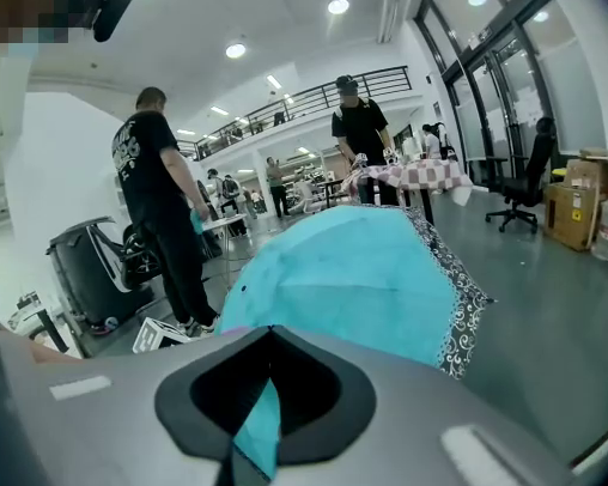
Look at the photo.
Weighing the surface at (345, 129) against the umbrella at (359, 278) for camera distance, the nearer is the umbrella at (359, 278).
Measured from the camera, the farther of the surface at (210, 115) and the surface at (273, 73) is the surface at (210, 115).
Compared with the surface at (396, 242), the surface at (356, 127) is farther from the lens by 1.2 m.
Along the camera's viewing axis, the surface at (250, 313) is 0.4 m out.
